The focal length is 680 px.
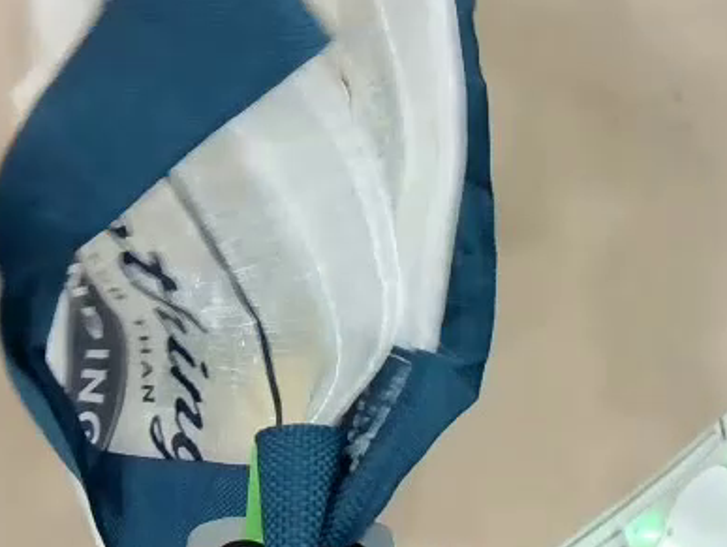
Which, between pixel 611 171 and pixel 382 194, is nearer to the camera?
pixel 382 194

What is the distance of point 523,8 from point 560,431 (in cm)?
33.1

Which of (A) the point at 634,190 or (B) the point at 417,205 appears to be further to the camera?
(A) the point at 634,190

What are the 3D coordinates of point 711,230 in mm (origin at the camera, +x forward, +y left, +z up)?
(565, -318, 42)

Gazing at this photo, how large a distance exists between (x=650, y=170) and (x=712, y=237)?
101mm

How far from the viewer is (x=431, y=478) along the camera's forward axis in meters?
0.483

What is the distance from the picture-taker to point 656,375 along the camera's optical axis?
55.3cm

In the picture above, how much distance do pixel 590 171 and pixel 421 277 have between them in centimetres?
41.8

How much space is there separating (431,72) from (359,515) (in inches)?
3.46

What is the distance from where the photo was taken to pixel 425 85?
13.5cm

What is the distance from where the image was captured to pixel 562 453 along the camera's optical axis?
0.525 m

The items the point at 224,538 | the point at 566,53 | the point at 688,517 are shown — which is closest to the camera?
the point at 224,538

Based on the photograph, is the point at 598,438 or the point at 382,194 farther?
the point at 598,438

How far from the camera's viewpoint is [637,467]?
556 millimetres

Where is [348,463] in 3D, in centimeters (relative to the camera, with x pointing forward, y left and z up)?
(12.3, 0.3, -3.5)

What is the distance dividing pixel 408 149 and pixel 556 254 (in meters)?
0.394

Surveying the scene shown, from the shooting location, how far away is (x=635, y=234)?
1.746 ft

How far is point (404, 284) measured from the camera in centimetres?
13.7

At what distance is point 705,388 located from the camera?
0.579 m

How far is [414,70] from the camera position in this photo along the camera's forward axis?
0.134 meters

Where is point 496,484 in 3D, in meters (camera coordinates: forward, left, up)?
(0.505, -0.106, -0.163)

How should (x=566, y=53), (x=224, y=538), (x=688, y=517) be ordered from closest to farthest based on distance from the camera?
(x=224, y=538)
(x=566, y=53)
(x=688, y=517)

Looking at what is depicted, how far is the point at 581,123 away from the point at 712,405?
11.92 inches
